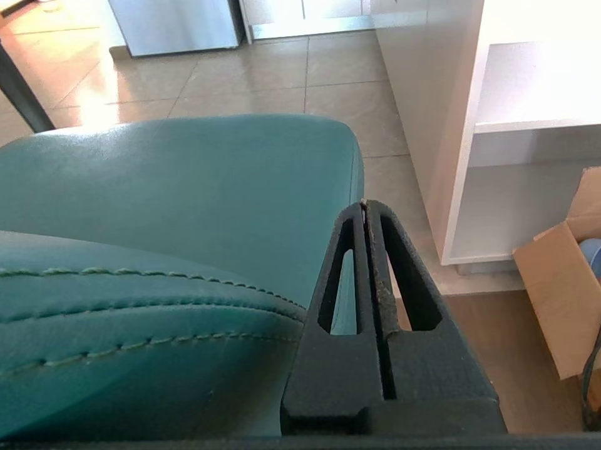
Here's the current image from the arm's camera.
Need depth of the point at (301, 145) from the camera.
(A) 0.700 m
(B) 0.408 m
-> B
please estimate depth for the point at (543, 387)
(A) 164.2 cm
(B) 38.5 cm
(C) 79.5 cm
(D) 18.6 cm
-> C
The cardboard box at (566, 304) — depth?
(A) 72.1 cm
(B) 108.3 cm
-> A
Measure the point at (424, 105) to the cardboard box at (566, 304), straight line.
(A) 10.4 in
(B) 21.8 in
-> B
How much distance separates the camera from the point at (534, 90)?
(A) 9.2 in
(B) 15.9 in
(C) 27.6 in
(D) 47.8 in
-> C
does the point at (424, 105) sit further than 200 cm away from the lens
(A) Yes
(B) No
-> B
